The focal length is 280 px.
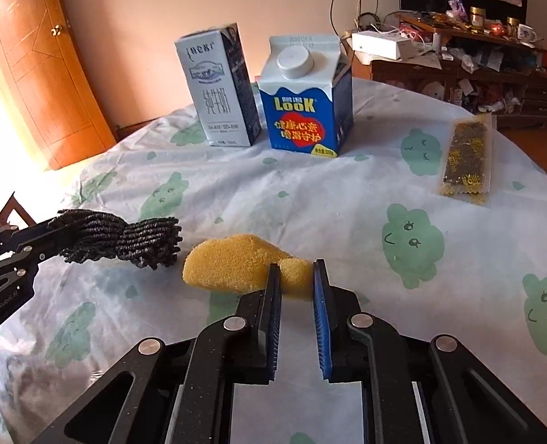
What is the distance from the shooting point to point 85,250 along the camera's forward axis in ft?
0.595

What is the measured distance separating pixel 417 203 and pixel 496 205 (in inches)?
2.76

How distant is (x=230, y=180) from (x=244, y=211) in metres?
0.044

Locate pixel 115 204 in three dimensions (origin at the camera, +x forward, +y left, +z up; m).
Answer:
(0.264, 0.170, 0.016)

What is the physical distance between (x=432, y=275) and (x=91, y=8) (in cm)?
198.9

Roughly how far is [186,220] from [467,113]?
0.334 metres

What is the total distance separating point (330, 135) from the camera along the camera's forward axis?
24.0 cm

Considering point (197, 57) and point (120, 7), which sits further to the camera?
point (120, 7)

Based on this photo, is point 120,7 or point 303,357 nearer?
point 303,357

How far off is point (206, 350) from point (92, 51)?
6.490 ft

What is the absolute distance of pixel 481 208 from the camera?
0.562 ft

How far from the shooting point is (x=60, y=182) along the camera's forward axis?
1622 millimetres

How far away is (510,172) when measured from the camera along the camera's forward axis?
18.1 centimetres

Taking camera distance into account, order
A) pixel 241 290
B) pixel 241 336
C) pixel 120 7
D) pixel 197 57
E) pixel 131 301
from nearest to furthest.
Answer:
pixel 241 336
pixel 241 290
pixel 131 301
pixel 197 57
pixel 120 7

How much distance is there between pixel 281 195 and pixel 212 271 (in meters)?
0.109

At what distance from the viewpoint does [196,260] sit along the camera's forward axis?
0.471ft

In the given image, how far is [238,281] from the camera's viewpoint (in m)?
0.135

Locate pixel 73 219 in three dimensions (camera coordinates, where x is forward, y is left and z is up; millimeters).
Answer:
(177, 157, -1)

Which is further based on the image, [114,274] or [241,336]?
[114,274]

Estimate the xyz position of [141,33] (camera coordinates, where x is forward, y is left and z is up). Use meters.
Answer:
(1.220, 0.803, 1.081)

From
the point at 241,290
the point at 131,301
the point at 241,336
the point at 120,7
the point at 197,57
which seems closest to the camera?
the point at 241,336

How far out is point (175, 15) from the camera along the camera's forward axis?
117.0cm

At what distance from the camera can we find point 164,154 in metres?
0.307
